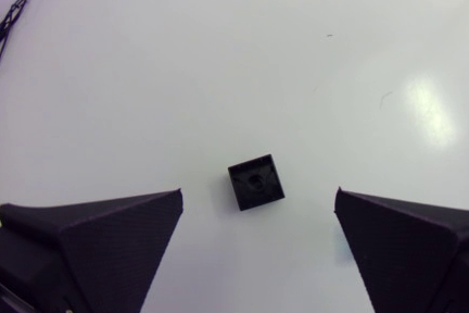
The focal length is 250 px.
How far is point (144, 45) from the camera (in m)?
0.232
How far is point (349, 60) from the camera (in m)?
0.206
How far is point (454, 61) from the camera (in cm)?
19.8
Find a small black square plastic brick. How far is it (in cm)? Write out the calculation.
Location: (257, 187)
Endpoints: (233, 189), (277, 176)
Span in pixels = √((277 - 233)² + (189 - 176)²) = 46 px
True span ≈ 3.1 cm
Depth = focal length × true span / span in pixels = 250 × 3.1 / 46 = 16.8 cm
